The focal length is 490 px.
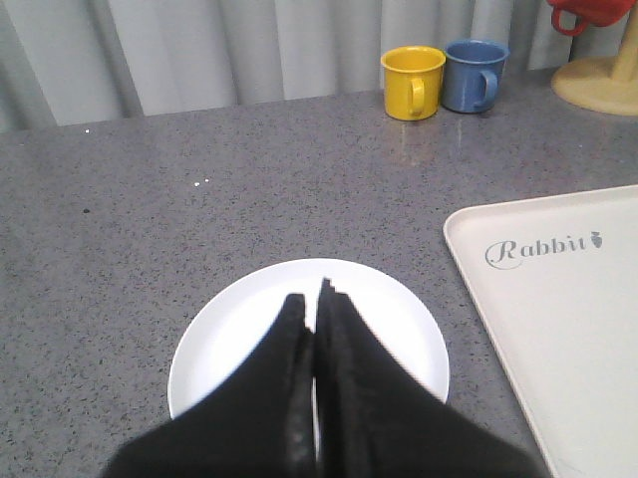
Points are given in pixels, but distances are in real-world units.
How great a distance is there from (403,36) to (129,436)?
553 mm

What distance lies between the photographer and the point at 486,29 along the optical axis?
0.647m

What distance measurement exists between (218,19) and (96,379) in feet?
1.472

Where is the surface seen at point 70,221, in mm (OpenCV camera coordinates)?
(-255, 5, 502)

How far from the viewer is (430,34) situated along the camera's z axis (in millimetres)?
653

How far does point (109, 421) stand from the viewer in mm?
326

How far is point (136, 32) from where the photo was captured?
606 mm

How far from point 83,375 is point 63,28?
441 mm

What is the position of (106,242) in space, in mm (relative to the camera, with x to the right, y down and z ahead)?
(-205, 25, 471)

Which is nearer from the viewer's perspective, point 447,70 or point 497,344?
point 497,344

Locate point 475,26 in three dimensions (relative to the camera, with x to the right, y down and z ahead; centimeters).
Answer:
(20.5, -25.2, 65.2)

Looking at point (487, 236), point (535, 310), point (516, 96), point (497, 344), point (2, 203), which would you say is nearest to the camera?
point (497, 344)

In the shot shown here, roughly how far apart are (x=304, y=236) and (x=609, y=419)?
266 millimetres

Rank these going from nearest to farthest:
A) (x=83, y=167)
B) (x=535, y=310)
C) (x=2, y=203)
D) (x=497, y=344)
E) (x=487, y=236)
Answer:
(x=497, y=344) < (x=535, y=310) < (x=487, y=236) < (x=2, y=203) < (x=83, y=167)

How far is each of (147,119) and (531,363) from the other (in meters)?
0.559

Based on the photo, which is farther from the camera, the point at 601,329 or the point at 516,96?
the point at 516,96

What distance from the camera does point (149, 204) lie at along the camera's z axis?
51.3cm

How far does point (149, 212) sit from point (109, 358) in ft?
0.578

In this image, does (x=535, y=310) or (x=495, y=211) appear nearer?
(x=535, y=310)

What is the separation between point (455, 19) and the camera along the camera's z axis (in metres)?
0.648

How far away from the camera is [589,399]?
0.304m

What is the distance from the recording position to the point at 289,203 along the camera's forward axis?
49.3cm

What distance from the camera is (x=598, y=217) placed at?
1.402 feet
